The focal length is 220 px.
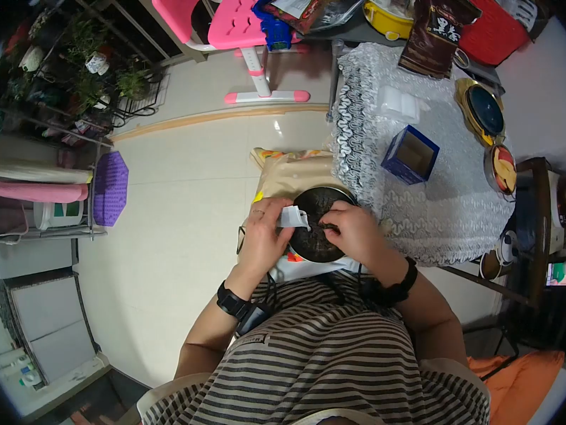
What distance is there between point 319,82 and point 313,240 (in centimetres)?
82.6

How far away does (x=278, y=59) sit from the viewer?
0.932 m

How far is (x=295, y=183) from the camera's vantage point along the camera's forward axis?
1.516 ft

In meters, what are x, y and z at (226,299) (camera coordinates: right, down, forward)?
(-0.095, 0.145, 0.336)

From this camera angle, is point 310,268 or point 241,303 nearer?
point 241,303

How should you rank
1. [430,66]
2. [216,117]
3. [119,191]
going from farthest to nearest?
[119,191]
[216,117]
[430,66]

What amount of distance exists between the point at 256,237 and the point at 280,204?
0.068m

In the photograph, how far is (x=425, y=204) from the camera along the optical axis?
0.391m

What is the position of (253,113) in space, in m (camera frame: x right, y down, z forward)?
(-0.143, -0.478, 0.970)

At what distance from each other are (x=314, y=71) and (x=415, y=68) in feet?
2.204

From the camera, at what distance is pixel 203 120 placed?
0.971 metres

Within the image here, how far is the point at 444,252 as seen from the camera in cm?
37.2

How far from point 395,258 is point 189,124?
3.541 ft

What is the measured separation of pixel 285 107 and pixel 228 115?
278 mm

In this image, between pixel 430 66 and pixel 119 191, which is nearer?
pixel 430 66

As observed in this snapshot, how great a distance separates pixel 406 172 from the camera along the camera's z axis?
0.353 metres

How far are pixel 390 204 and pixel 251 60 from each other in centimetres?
65.1

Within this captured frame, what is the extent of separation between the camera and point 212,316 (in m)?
0.344

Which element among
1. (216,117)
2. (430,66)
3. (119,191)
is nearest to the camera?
(430,66)

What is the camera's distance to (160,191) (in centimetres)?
106.2

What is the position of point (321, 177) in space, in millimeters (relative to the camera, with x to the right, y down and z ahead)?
(83, -74, 461)

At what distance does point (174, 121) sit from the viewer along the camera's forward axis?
3.228ft
